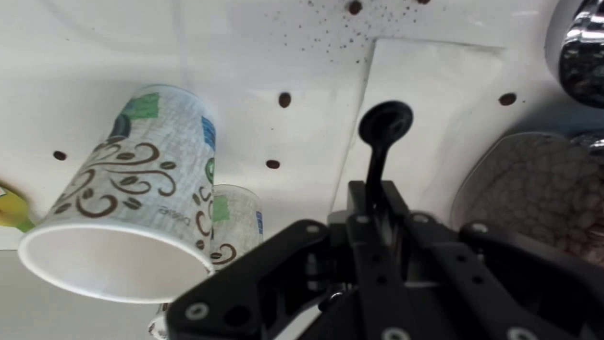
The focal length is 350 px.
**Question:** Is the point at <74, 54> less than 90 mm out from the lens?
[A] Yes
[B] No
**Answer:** [B] No

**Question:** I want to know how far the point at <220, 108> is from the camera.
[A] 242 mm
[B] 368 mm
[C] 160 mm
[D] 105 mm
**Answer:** [A] 242 mm

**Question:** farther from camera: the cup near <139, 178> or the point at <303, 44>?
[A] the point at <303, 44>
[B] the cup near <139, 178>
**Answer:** [A] the point at <303, 44>

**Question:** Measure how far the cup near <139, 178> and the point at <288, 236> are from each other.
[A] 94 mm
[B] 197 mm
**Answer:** [A] 94 mm

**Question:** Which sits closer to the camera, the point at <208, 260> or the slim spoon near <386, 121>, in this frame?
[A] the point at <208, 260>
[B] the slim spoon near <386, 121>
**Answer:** [B] the slim spoon near <386, 121>

